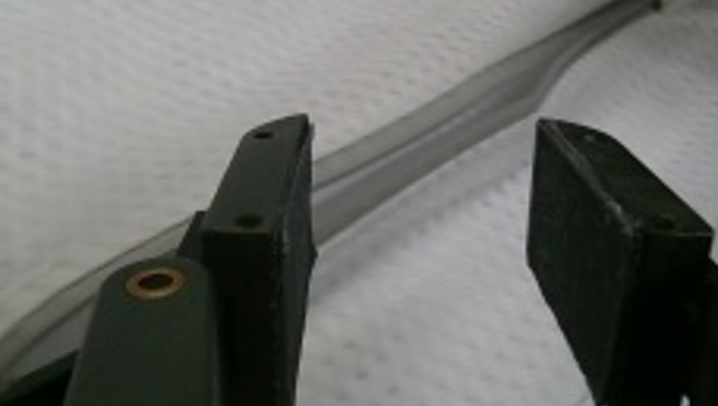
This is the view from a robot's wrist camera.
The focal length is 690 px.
Query: Estimate how far from the lens the surface at 508,136 is. Tell me briefly.
Result: Roughly 0.202 m.
Query: Guess how far the surface at 307,51 is from the lens. Answer in a sentence.
Result: It's 0.203 m away.
Query: If I'm looking through this camera, how far away is the surface at 218,360? Answer in a sentence.
Result: The depth is 0.066 m.
Query: Is the surface at 266,23 in front of the surface at 262,306, as seen from the camera?
Result: No
